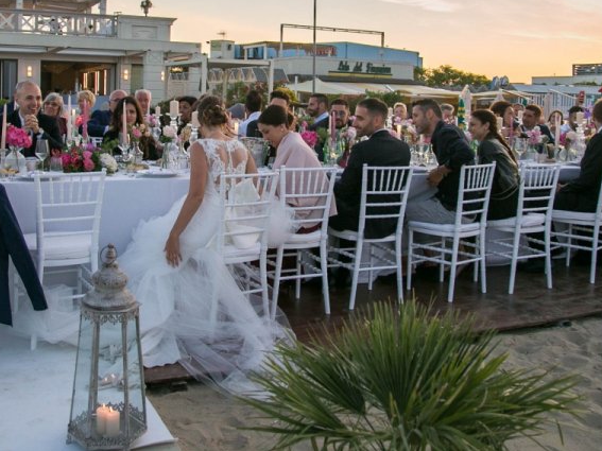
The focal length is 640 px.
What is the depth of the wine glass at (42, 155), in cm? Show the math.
Opposite edges: (45, 138), (39, 170)
Real size ≈ 24.1 cm
Size in pixels = √((45 - 39)² + (170 - 138)²) = 33 px
Distance from the camera = focal length · real size / size in pixels = 640 · 24.1 / 33 = 467.4 cm
